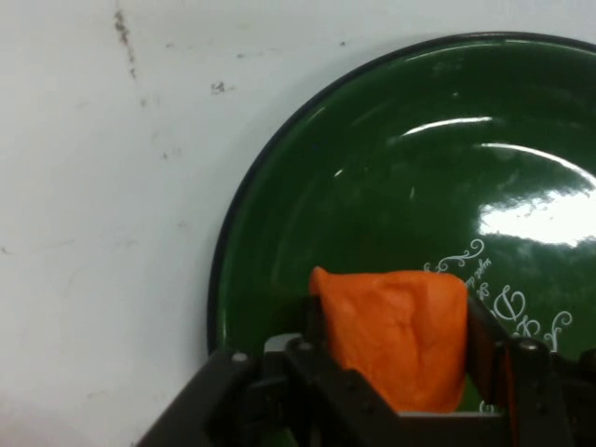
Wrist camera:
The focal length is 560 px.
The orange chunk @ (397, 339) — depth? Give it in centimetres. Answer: 17.4 centimetres
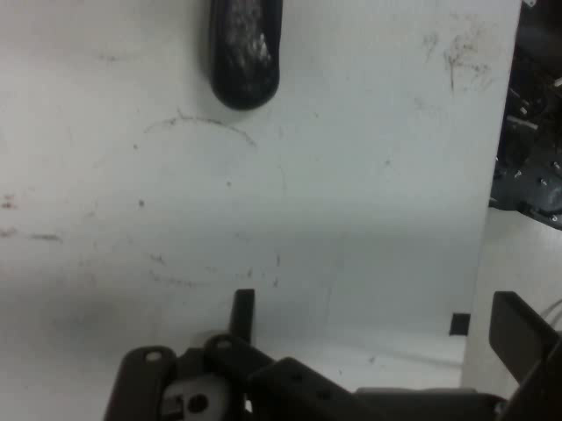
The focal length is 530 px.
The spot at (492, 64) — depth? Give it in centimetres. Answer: 31.2 centimetres
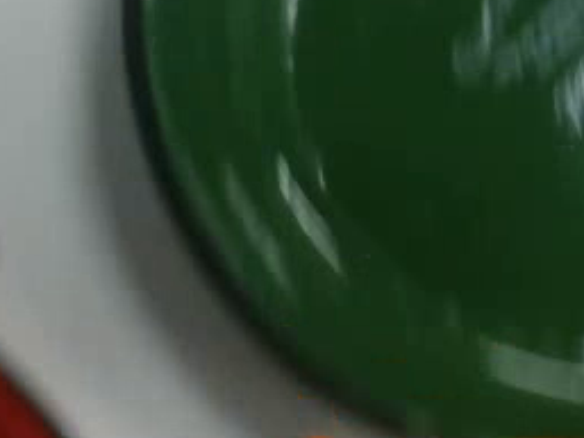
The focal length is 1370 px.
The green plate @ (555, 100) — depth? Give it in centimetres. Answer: 31.7 centimetres
